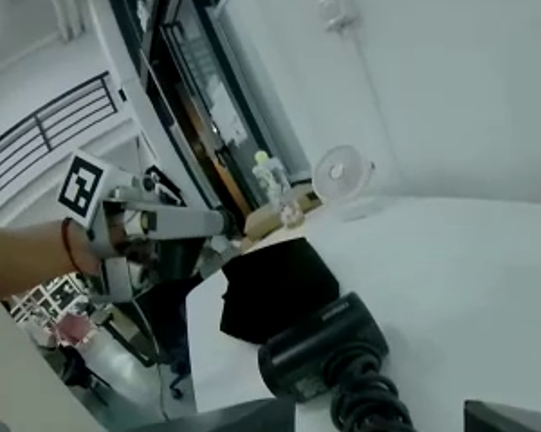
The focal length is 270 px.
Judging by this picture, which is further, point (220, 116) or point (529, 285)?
point (220, 116)

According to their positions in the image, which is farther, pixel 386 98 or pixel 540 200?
pixel 386 98

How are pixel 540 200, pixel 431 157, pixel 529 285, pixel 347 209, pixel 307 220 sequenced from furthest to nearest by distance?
pixel 307 220 > pixel 347 209 > pixel 431 157 > pixel 540 200 > pixel 529 285

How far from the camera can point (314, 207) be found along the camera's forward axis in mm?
984

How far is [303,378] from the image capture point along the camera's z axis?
228mm

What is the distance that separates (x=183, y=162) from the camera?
4355 millimetres

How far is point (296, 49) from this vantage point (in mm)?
825

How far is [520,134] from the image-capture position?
373 mm

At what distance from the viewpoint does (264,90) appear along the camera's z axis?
5.880ft

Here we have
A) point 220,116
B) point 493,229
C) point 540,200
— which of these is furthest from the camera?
point 220,116

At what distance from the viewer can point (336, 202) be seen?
65.0cm

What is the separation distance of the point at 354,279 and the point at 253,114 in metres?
1.741

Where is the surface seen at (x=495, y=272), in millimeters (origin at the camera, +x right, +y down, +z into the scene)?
(269, 62, 250)

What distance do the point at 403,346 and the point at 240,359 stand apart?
250mm

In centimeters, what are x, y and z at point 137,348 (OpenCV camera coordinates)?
(-78.0, 68.1, 146.4)

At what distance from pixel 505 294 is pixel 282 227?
31.37 inches

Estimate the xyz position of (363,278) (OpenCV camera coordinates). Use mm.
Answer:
(143, 98, 409)

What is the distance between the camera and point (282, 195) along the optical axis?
0.844 meters

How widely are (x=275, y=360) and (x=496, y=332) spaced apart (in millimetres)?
222

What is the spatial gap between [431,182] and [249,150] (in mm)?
1802

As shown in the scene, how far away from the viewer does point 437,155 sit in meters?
0.571

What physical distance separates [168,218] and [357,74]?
61.8cm
